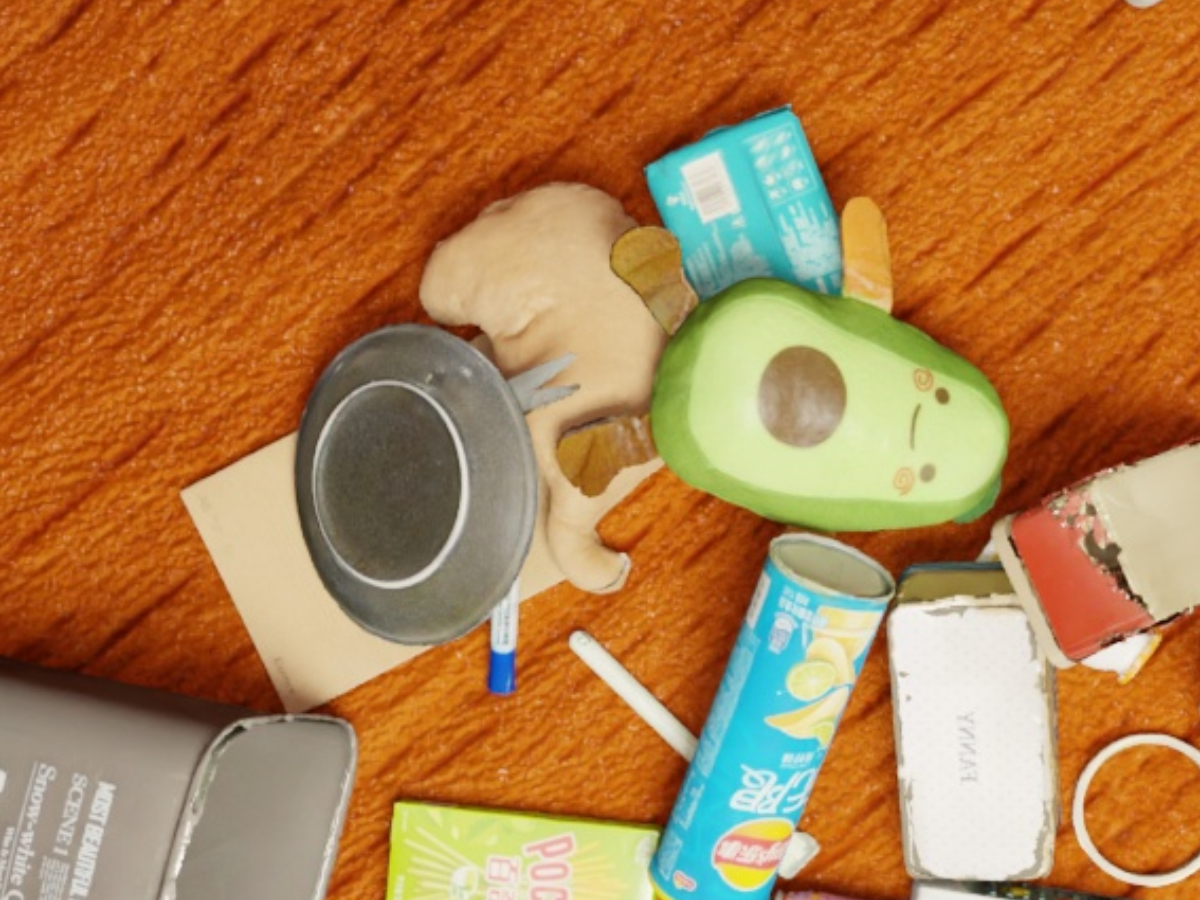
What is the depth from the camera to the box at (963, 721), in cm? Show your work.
Edge pixels: (963, 562), (987, 880)
Actual size across the view ≈ 17.2 cm
Size in the image = sqrt((987 - 963)^2 + (880 - 562)^2) = 319 px
Focal length ≈ 1940 px
Distance = focal length * actual size / size in the image = 1940 * 17.2 / 319 = 104.6 cm
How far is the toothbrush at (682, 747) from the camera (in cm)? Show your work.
Edge pixels: (570, 633), (805, 867)
Actual size across the view ≈ 19.2 cm
Size in the image = sqrt((805 - 570)^2 + (867 - 633)^2) = 332 px
Distance = focal length * actual size / size in the image = 1940 * 19.2 / 332 = 112.2 cm
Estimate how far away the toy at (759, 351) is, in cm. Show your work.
Edge pixels: (556, 444), (1009, 444)
Actual size across the view ≈ 24.2 cm
Size in the image = 1009 - 556 = 453 px
Distance = focal length * actual size / size in the image = 1940 * 24.2 / 453 = 103.6 cm
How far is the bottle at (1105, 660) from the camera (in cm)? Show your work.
Edge pixels: (976, 557), (1147, 663)
Actual size across the view ≈ 11.1 cm
Size in the image = sqrt((1147 - 976)^2 + (663 - 557)^2) = 201 px
Distance = focal length * actual size / size in the image = 1940 * 11.1 / 201 = 107.1 cm
